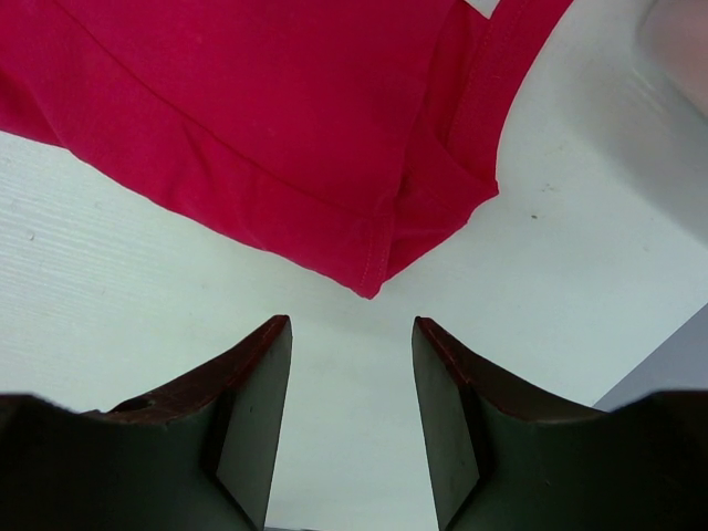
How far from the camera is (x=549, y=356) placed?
308 mm

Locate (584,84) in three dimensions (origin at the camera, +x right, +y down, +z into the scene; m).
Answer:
(0.110, -0.084, 0.203)

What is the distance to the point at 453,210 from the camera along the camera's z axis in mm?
214

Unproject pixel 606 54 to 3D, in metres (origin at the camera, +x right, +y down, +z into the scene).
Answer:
(0.117, -0.096, 0.197)

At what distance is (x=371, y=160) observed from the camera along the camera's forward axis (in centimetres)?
19.6

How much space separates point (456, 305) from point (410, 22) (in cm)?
15.9

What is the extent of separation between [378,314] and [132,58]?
0.577 feet

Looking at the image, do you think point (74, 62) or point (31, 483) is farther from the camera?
point (74, 62)

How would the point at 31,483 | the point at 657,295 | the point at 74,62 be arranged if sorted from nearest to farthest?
1. the point at 31,483
2. the point at 74,62
3. the point at 657,295

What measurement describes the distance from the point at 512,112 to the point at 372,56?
0.244 feet

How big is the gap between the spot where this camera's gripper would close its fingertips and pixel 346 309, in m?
0.10

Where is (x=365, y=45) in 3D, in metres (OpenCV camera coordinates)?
(0.006, -0.087, 0.174)

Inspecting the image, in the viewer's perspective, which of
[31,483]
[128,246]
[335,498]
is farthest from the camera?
[335,498]

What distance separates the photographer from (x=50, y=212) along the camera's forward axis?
193 mm

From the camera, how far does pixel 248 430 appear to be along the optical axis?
0.300ft

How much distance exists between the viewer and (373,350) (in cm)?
27.5

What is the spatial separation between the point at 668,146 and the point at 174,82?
0.805 ft

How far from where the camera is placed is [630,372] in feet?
1.10

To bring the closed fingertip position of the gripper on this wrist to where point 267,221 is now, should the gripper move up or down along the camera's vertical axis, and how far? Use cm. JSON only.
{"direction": "up", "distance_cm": 3.9}

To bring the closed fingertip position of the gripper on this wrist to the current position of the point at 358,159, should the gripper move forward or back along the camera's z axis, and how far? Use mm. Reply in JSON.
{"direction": "forward", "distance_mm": 46}

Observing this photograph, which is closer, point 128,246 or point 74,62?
point 74,62

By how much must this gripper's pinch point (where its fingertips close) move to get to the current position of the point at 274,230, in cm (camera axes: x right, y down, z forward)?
(-3.4, -3.6, 4.8)

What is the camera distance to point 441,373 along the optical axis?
0.10 metres

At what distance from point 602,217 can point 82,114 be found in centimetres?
26.2

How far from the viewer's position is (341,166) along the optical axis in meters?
0.20

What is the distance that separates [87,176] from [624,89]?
0.823ft
